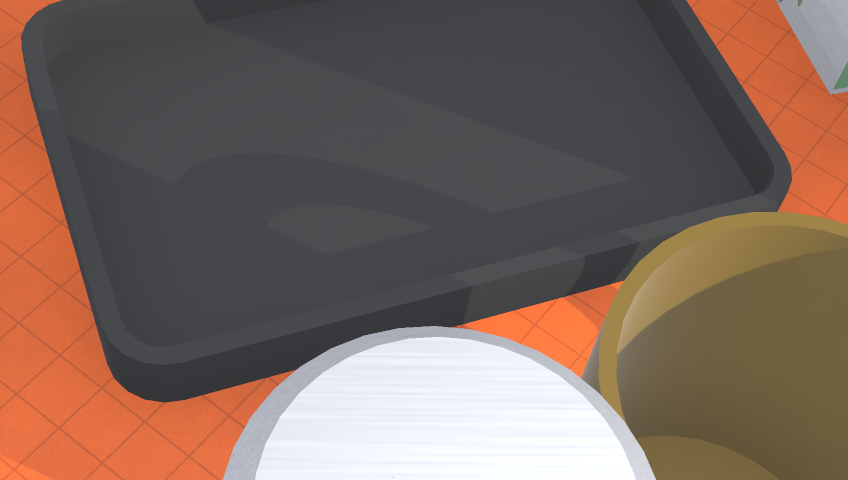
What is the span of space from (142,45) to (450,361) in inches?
8.78

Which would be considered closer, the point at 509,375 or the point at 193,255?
the point at 509,375

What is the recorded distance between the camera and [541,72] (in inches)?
14.84

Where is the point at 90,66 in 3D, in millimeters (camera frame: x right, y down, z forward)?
(-87, -45, 361)

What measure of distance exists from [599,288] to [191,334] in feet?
0.33

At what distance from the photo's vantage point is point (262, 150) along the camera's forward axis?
35.1 cm

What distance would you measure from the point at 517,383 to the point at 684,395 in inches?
5.49

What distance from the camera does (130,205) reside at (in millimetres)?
337

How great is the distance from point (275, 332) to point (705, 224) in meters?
0.10

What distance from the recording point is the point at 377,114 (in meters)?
0.36

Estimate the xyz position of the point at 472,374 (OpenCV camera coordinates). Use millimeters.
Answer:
(6, 16, 168)

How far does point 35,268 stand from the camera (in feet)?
1.07

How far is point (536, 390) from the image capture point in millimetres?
168

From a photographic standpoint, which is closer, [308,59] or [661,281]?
[661,281]

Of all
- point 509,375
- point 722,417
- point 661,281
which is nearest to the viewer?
point 509,375

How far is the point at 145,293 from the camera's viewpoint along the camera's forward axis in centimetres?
32.3

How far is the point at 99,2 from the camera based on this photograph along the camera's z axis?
356 mm

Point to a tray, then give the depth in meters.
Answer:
(372, 165), 0.352 meters
